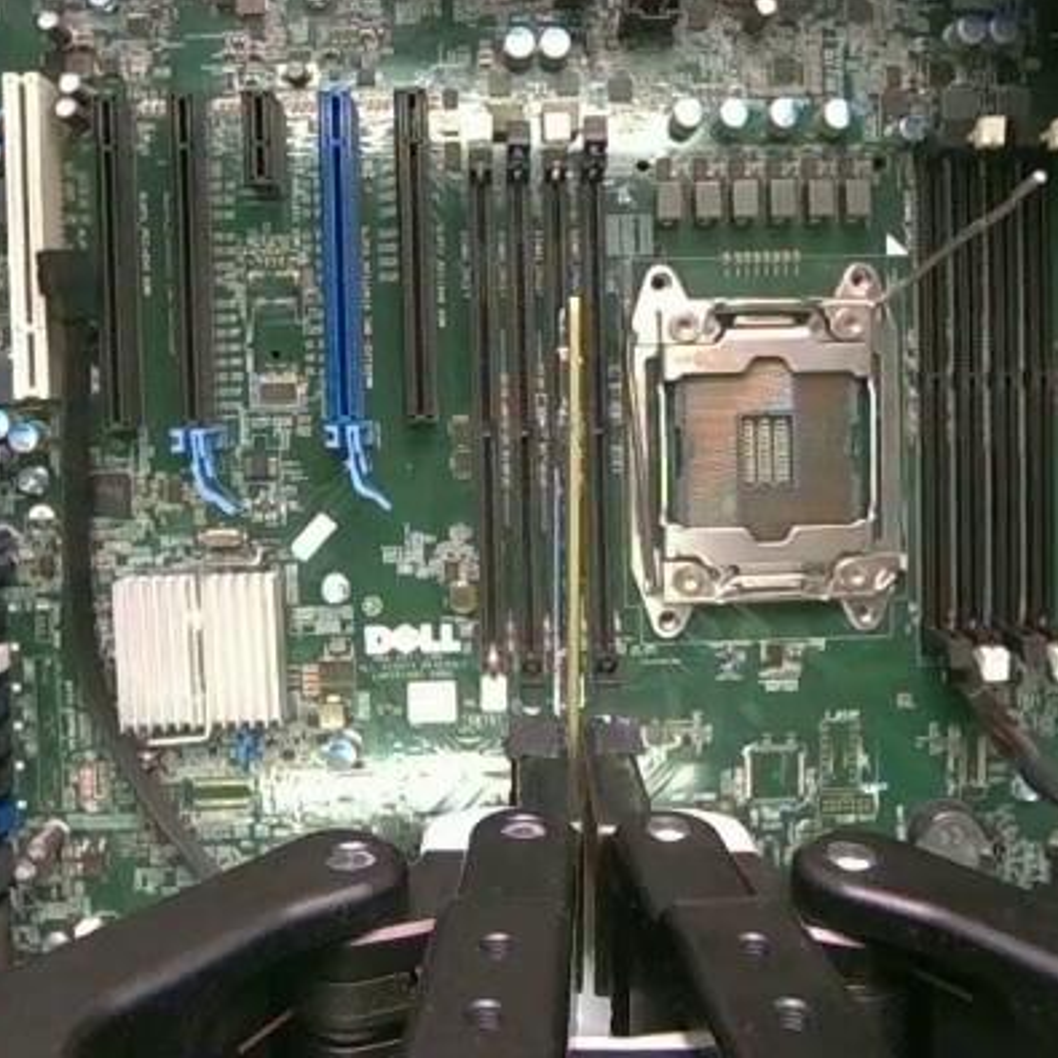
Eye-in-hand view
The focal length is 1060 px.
**Estimate how far from the lens the heatsink @ (196, 636) is. Reply in plain English.**
It's 28.9 cm away.

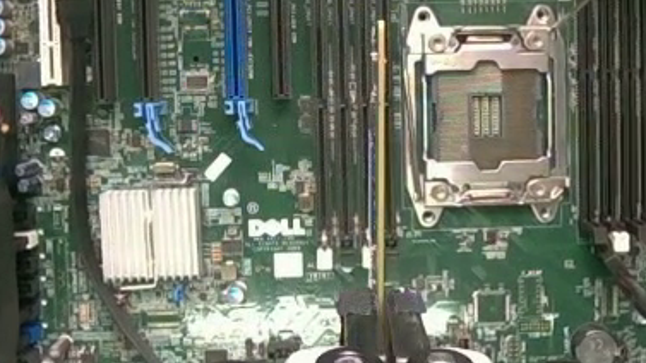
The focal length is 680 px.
**Estimate how far from the lens the processor socket is. Reply in plain English.**
It's 31.8 cm away.

